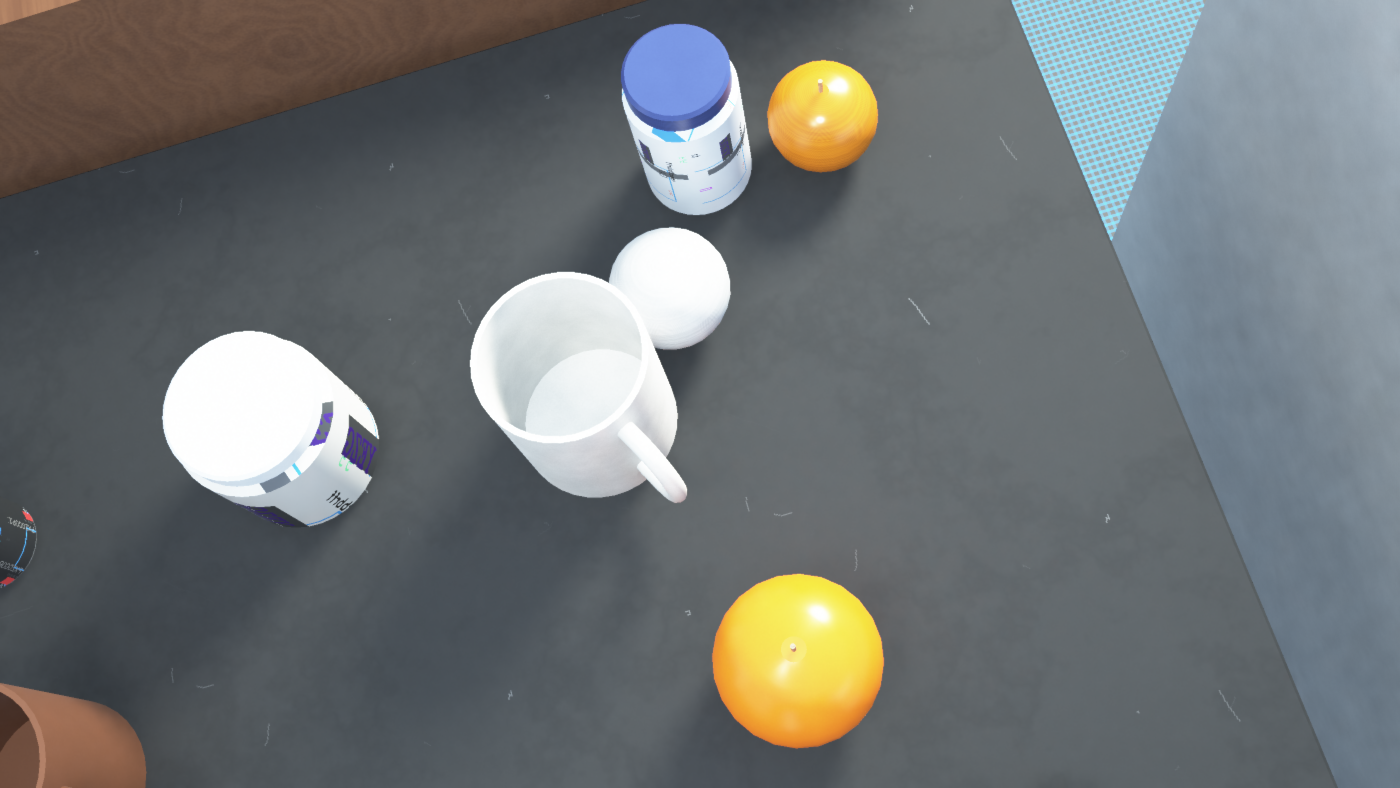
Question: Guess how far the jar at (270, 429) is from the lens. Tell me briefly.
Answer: Its depth is about 27.7 inches.

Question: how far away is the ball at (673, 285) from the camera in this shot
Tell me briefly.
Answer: About 29.0 inches from the camera.

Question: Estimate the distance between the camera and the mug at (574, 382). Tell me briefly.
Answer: It's 31.2 inches away.

